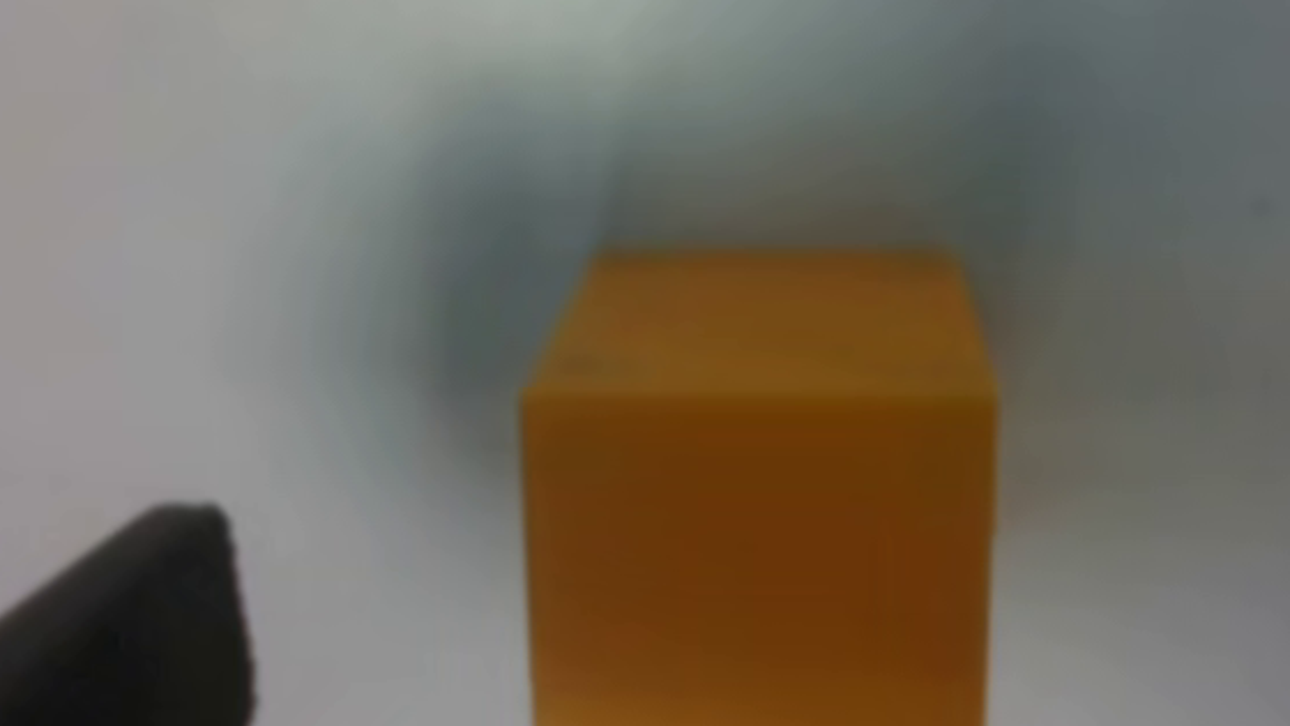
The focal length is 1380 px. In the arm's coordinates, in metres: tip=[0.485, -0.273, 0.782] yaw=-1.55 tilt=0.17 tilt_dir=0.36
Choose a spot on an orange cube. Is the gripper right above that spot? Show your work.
Orange cube: pixel (759, 503)
Where the gripper would land: (761, 568)
Error right in the image ≈ 0.000 m
Error up in the image ≈ 0.007 m
Image right, in the arm's axes = (cos(yaw), sin(yaw)) = (cos(-1.55), sin(-1.55)) = (0.021, -1.000)
Image up, in the arm's axes = (-sin(yaw), cos(yaw)) = (1.000, 0.021)
Move = error right × image right + error up × image up = 0.000 × (0.021, -1.000) + 0.007 × (1.000, 0.021) = (0.007, 0.000) m
Goal = tip + move = (0.485, -0.273) + (0.007, 0.000) = (0.492, -0.273) m
Length of the move = √(0.007² + 0.000²) = 0.007 m
Lined up (within 0.02 m)? 0.007 < 0.02, so yes
